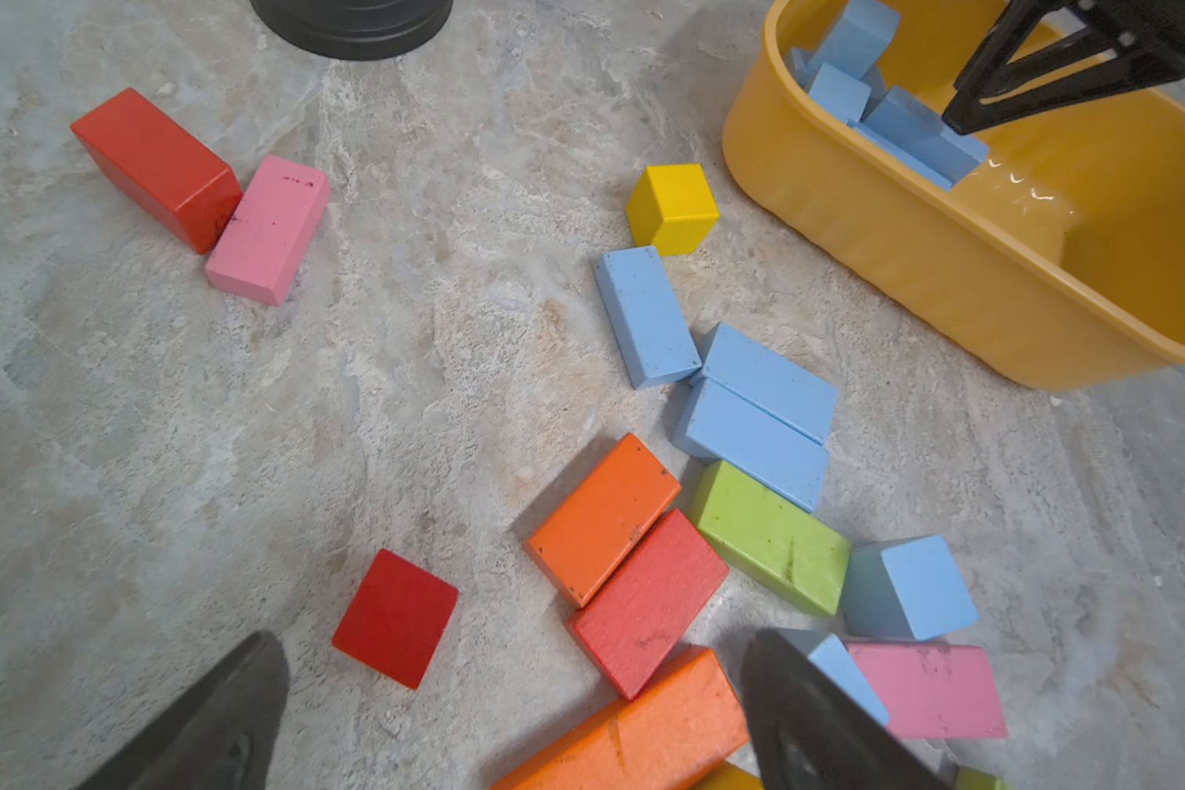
Give me the width of the coloured block at column 604, row 516, please. Roughly is fine. 3 cm.
Tell me how far into the scene the tabletop at column 355, row 386 sits, measured from the camera. Roughly is fine. 21 cm.
which is deeper the coloured block at column 604, row 516 or the yellow tray at column 926, row 265 The yellow tray.
The coloured block at column 604, row 516: how long? Roughly is fine. 6 cm.
Quick check: how far is the yellow tray at column 926, row 265 from the coloured block at column 604, row 516? Roughly is fine. 18 cm.
